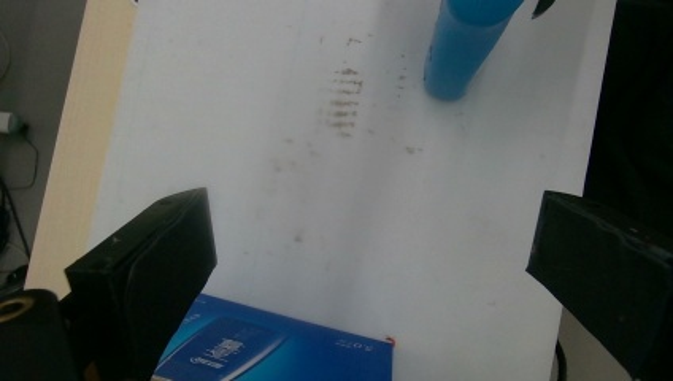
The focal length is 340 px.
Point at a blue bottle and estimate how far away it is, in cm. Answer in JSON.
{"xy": [473, 19], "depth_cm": 19.8}
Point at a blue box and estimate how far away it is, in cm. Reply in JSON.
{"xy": [238, 343], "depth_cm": 26.7}
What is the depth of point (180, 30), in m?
0.39
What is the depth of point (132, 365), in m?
0.06
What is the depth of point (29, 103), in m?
1.24
